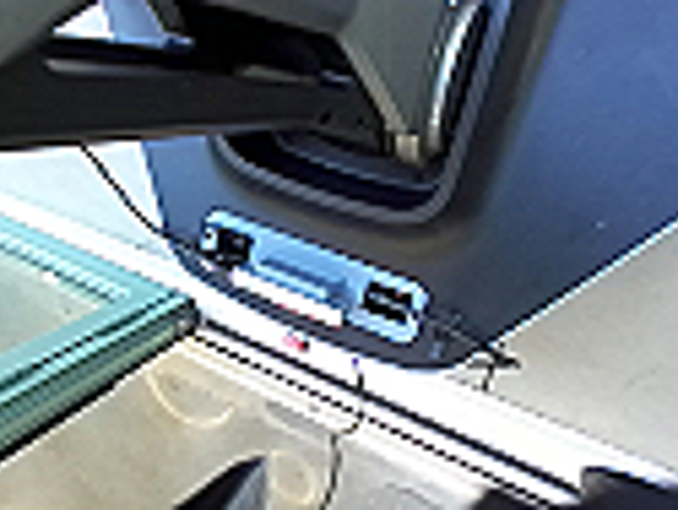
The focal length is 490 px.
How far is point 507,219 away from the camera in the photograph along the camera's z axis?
1.194 ft

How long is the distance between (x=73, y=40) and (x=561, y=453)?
0.774 metres

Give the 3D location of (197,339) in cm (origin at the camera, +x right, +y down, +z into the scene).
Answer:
(-30.2, 18.1, 106.4)

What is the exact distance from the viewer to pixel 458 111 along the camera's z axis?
34.5 cm

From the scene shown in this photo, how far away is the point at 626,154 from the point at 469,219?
0.374 feet

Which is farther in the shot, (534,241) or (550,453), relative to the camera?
(550,453)

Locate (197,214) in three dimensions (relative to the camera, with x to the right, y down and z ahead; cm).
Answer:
(-14.7, -4.3, 51.9)

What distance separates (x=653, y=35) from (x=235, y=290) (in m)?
0.411

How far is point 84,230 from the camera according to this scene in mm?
1267

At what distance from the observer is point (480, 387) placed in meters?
0.745

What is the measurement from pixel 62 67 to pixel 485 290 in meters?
0.320

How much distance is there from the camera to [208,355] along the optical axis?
104.0 cm

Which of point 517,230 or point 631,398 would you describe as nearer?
point 517,230

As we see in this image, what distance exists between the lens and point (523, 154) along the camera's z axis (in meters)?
0.347

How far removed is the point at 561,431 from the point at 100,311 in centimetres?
85.3

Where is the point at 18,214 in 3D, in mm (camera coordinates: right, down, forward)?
(-880, -112, 1382)

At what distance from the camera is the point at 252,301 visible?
50.8cm

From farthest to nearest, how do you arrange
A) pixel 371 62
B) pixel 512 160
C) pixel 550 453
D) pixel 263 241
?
pixel 550 453 > pixel 263 241 > pixel 512 160 > pixel 371 62

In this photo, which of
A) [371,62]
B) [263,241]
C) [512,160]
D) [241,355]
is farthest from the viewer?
[241,355]

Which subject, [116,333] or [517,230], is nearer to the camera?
[517,230]

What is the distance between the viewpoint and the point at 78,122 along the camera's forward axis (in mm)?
153

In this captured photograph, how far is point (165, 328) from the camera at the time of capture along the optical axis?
1.014 metres

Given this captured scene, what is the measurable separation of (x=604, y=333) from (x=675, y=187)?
36.2 cm
